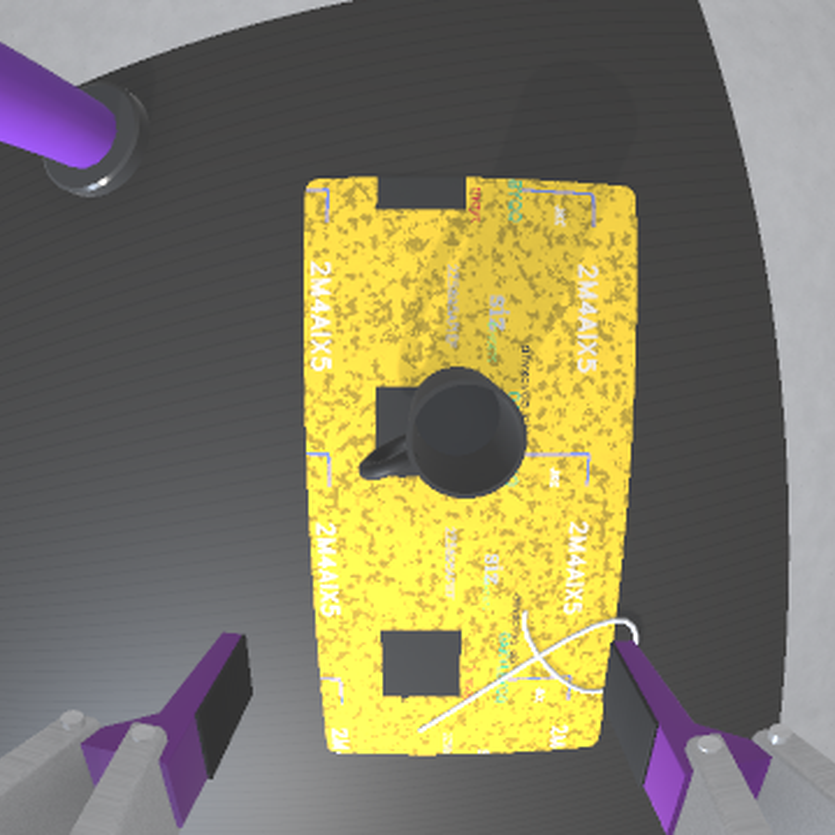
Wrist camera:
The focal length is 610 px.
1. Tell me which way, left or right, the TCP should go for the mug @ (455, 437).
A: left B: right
B: right
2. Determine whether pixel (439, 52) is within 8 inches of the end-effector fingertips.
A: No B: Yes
A: No
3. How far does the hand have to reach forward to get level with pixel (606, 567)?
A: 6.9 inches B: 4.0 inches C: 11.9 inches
C: 11.9 inches
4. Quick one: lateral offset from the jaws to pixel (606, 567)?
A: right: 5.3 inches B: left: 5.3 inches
A: right: 5.3 inches
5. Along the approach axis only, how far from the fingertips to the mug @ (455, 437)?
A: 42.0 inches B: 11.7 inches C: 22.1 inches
B: 11.7 inches
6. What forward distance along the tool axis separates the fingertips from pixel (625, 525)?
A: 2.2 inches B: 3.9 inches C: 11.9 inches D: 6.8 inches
C: 11.9 inches
